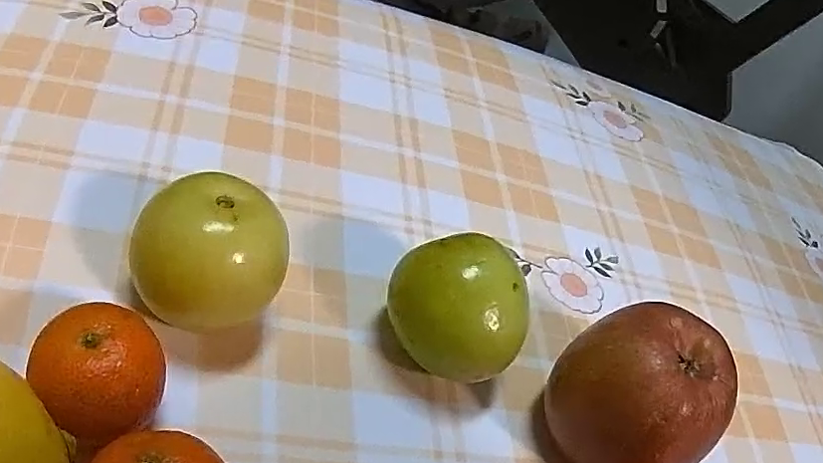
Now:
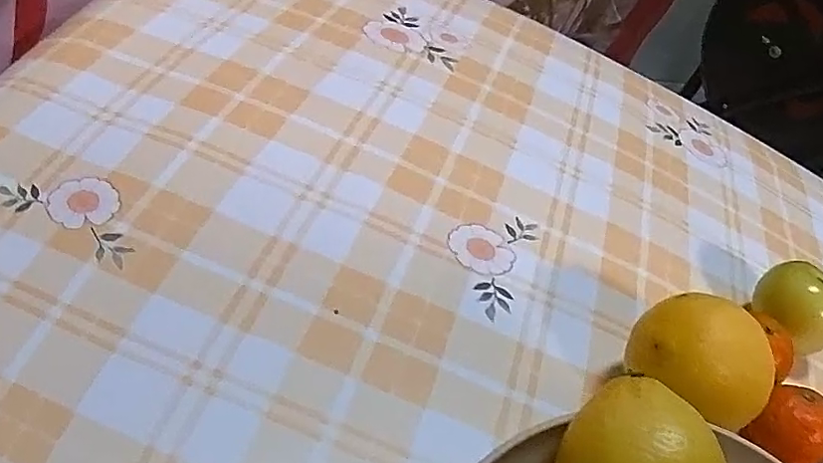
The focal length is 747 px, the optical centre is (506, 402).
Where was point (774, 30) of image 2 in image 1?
out of view
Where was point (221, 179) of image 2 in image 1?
out of view
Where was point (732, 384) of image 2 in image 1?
out of view
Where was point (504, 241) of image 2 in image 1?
out of view
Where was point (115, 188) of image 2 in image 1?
out of view
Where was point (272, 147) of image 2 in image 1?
out of view
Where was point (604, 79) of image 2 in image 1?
out of view
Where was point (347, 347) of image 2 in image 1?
out of view
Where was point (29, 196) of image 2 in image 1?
out of view
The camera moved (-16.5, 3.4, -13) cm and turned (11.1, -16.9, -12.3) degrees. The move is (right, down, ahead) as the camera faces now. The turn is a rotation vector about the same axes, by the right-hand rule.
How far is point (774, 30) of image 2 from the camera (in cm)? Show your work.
Same point in image 1: out of view, so can't triangulate
Depth by eye ≈ 131.4 cm
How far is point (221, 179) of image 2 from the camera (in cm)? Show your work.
Same point in image 1: out of view, so can't triangulate
Depth by eye ≈ 28.0 cm
